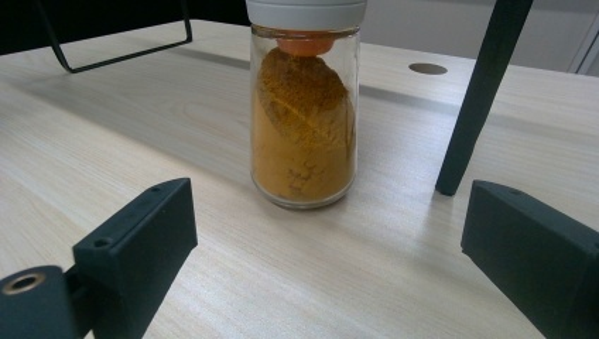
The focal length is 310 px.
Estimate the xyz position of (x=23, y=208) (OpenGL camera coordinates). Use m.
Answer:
(-0.164, -0.023, -0.181)

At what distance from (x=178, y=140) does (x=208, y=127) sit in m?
0.03

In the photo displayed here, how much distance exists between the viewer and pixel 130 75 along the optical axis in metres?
0.36

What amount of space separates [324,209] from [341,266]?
0.129 ft

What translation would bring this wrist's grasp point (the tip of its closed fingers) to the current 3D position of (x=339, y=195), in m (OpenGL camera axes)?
(0.015, -0.009, -0.068)

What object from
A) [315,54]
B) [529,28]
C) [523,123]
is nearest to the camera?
[315,54]

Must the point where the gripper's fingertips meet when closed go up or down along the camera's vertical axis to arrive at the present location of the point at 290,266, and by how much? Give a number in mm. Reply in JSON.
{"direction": "down", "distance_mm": 41}

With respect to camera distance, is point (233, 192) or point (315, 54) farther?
point (233, 192)

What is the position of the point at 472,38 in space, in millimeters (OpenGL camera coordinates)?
(724, 545, -1272)

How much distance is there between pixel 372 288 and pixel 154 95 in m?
0.28

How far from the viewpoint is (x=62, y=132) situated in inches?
9.95

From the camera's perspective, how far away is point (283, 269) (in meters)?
0.15

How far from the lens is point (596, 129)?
26.4 cm

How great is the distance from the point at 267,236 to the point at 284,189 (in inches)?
1.05

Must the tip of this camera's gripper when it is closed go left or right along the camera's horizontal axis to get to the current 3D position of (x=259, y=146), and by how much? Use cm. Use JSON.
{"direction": "left", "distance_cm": 3.1}

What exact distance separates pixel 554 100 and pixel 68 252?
0.42 meters

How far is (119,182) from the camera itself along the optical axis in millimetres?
201

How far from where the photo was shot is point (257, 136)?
168 mm

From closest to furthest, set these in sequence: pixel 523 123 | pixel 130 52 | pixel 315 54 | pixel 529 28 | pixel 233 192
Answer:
pixel 315 54 < pixel 233 192 < pixel 523 123 < pixel 130 52 < pixel 529 28

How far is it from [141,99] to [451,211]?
0.29 m

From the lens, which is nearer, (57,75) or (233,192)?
(233,192)

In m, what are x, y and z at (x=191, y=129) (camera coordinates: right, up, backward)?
(-0.090, 0.034, -0.257)

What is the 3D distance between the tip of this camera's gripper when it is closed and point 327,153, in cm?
5.3

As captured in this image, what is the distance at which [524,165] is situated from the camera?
21.9cm

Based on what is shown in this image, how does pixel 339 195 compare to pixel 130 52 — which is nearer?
pixel 339 195

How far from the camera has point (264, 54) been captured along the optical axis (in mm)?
146

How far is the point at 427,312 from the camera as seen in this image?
13.1 cm
